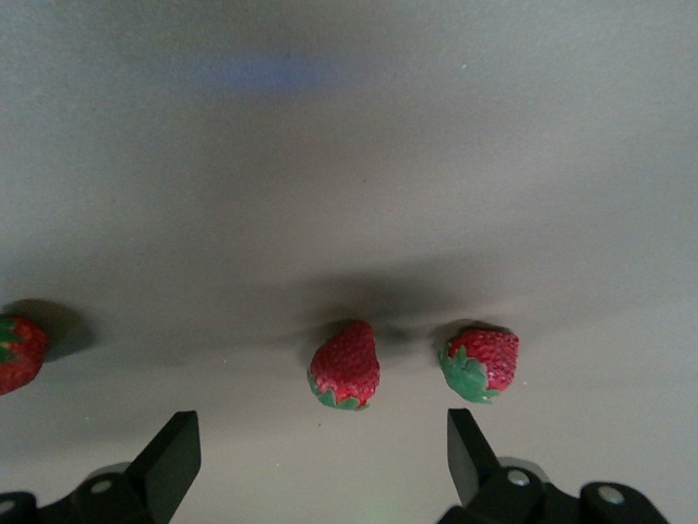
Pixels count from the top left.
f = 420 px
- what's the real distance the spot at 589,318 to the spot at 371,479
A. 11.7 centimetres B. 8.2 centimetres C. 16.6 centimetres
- C
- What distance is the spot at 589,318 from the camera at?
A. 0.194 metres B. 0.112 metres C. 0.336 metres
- A
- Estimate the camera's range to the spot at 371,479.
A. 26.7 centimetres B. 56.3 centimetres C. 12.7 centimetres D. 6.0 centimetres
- A
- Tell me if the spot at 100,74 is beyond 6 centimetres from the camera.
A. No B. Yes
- B
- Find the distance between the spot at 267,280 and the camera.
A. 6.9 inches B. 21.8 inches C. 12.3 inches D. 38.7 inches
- A
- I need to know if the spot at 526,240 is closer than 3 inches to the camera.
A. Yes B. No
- B
